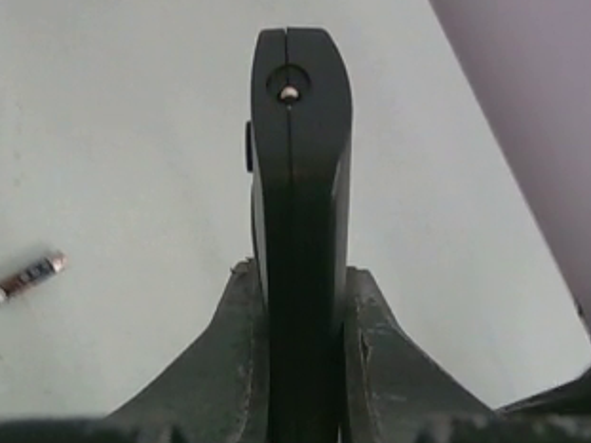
The estimated depth of the spot at <584, 381> from the camera is 23.4cm.
Looking through the camera, the spot at <303, 409> is about 10.6cm away.
Depth-wise, of the spot at <318, 78> and the spot at <94, 14>, the nearer is the spot at <318, 78>.
The distance between the camera and the spot at <500, 69> comes out to 77.2cm.
The actual distance between the spot at <285, 404> and the spot at <500, 69> is close to 72.6cm.
A string stretched from the spot at <270, 145> to the spot at <584, 381> would measure 18.3cm.
Relative to the camera, the spot at <285, 404> sits at a depth of 10.5cm.
The spot at <303, 409> lies at a distance from the spot at <318, 78> of about 4.6cm.
